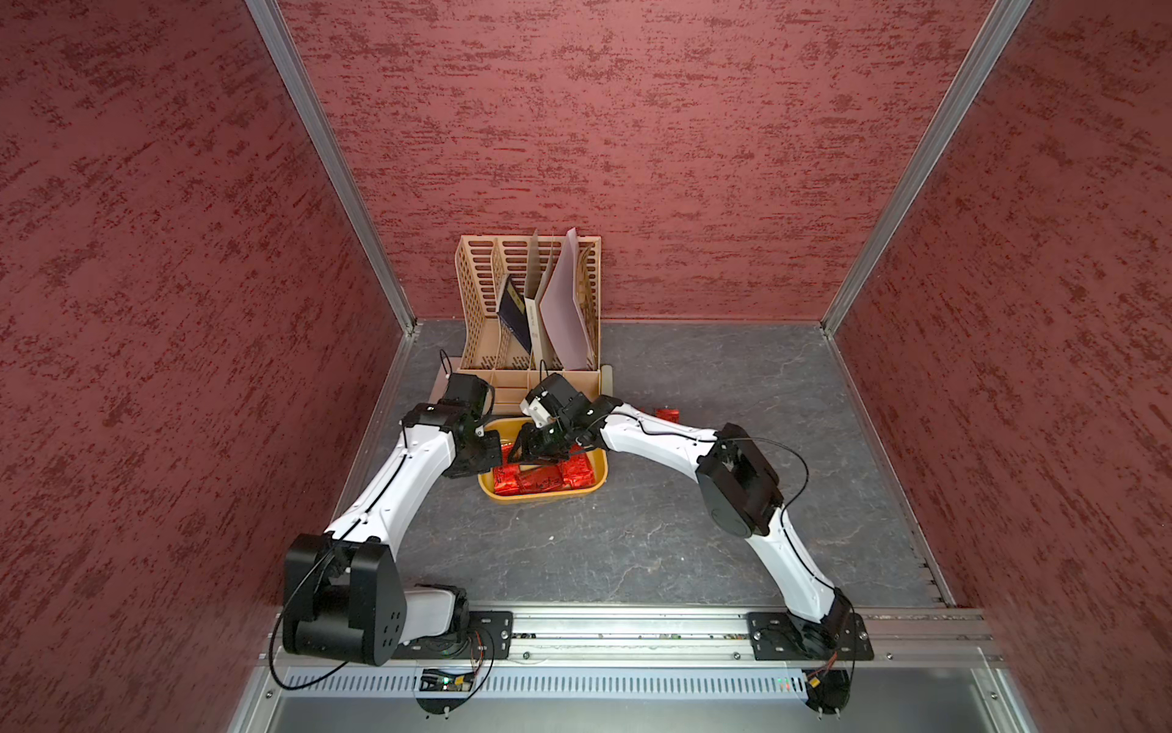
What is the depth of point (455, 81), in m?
0.800
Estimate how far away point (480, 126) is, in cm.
86.2
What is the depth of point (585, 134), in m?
0.870
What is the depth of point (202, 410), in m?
0.625
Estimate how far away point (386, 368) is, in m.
1.189
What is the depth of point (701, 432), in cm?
60.3
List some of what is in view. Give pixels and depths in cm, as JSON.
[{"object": "purple folder", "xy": [562, 308], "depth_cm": 96.5}, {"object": "dark blue book", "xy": [512, 308], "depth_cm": 101.5}, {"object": "aluminium base rail", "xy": [583, 672], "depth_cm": 74.2}]
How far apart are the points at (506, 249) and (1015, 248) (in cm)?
96.9
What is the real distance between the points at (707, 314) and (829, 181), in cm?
44.4
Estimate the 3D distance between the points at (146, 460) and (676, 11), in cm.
99.0
